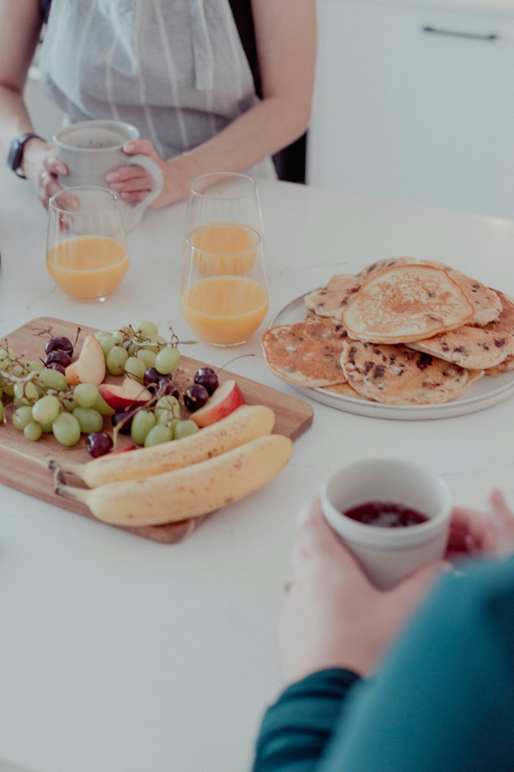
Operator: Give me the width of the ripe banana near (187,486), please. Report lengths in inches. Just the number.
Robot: 1.4
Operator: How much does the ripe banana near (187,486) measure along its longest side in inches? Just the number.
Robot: 6.7
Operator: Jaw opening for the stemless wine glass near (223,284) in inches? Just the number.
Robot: 3.1
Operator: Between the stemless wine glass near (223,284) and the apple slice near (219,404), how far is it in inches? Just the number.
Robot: 6.3
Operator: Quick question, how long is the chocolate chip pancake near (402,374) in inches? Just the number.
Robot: 4.5
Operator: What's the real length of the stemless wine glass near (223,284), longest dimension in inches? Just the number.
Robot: 4.4
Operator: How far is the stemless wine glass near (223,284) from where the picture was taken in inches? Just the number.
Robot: 42.7
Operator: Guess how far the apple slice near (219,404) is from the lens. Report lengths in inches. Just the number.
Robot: 38.1
